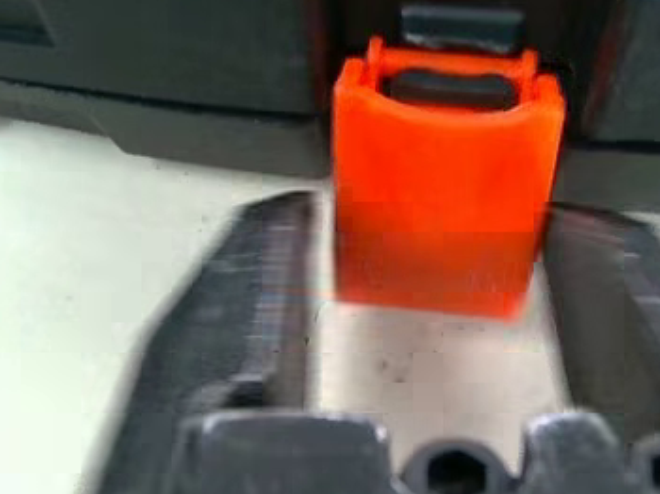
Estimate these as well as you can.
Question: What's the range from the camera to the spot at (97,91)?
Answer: Estimated at 11.3 cm.

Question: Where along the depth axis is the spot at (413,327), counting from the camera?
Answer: Its depth is about 12.9 cm.

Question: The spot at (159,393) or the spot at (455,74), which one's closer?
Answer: The spot at (159,393), it seems.

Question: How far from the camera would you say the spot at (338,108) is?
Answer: 8.9 cm from the camera.

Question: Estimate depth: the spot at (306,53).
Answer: I'd say 9.3 cm.

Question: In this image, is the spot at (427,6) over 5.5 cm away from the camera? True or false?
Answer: true

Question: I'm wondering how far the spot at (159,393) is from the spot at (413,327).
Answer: Looks like 6.8 cm.

